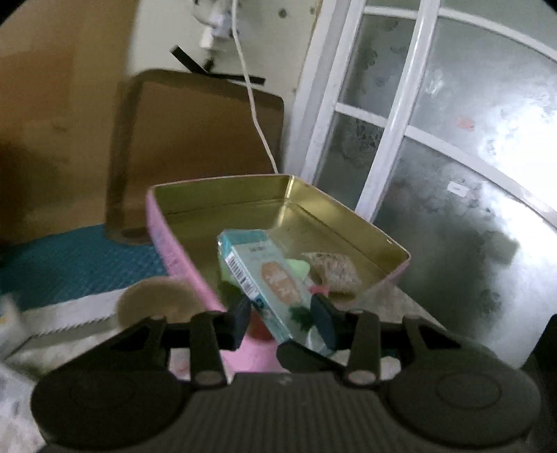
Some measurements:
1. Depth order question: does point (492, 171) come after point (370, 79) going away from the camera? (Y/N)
N
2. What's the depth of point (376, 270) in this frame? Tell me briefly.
40.8 centimeters.
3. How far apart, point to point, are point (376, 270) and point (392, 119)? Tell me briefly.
Straight line: 27.4 centimeters.
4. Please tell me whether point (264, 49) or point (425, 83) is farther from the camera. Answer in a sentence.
Point (264, 49) lies farther out.
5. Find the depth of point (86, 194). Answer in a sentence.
It's about 35.1 centimeters away.
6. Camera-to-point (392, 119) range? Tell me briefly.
Roughly 41.0 centimeters from the viewpoint.
